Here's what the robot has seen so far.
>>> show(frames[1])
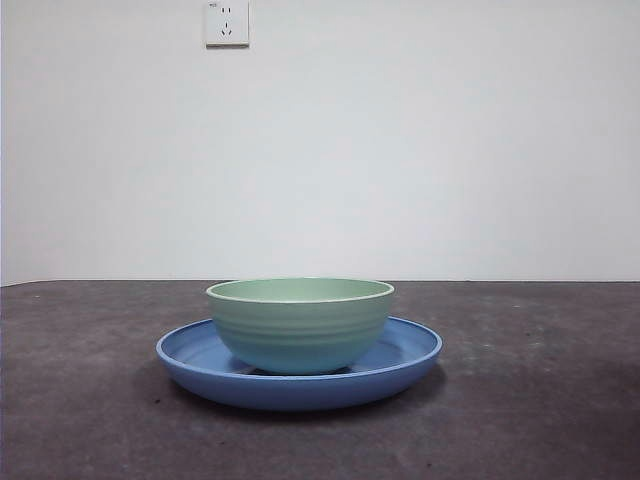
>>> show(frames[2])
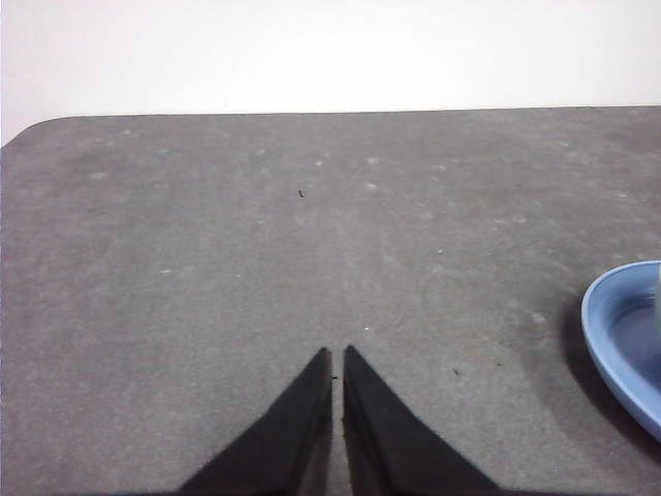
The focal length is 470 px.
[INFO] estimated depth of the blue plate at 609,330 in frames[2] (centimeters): 31.0
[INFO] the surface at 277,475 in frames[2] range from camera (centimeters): 7.0
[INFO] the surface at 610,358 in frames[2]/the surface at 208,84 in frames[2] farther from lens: surface at 208,84 in frames[2]
